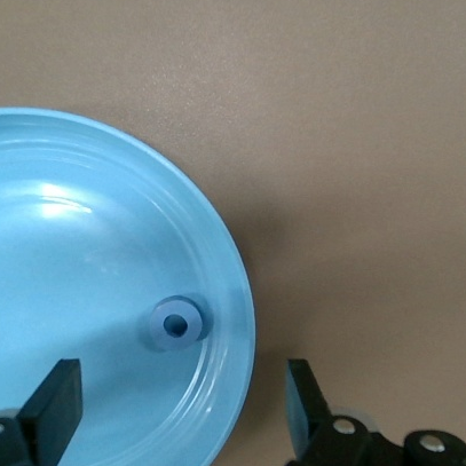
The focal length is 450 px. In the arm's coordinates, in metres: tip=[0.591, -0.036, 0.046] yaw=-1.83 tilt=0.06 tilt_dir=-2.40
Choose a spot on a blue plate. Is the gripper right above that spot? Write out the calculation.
Blue plate: at (17, 239)
Going straight down, the gripper lands at: (184, 331)
Gap right in the picture ≈ -0.076 m
Gap up in the picture ≈ 0.044 m
Picture right, in the arm's axes = (cos(yaw), sin(yaw)) = (cos(-1.83), sin(-1.83)) = (-0.256, -0.967)
Picture up, in the arm's axes = (-sin(yaw), cos(yaw)) = (0.967, -0.256)
Move = gap right × picture right + gap up × picture up = -0.076 × (-0.256, -0.967) + 0.044 × (0.967, -0.256) = (0.062, 0.062) m
Goal = tip + move = (0.591, -0.036) + (0.062, 0.062) = (0.653, 0.026) m
Distance to move = √(0.062² + 0.062²) = 0.088 m
Lined up (within 0.02 m)? 0.088 ≥ 0.02, so no
